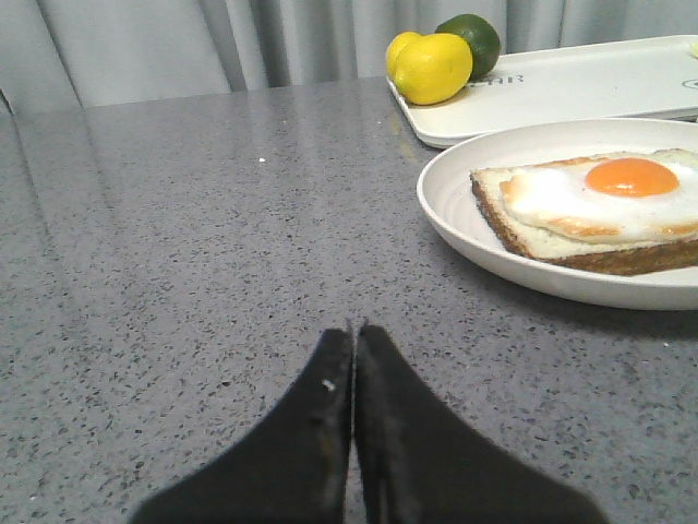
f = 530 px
Find the depth of the round white plate at x=447, y=201. I need it in centimetres. Tell me briefly.

It's roughly 30.5 centimeters from the lens.

Would the lemon at x=434, y=64 go between two walls 9.6 centimeters apart?

Yes.

distance camera the lemon at x=434, y=64
I need it in centimetres. Tell me briefly.

It's roughly 47.8 centimeters from the lens.

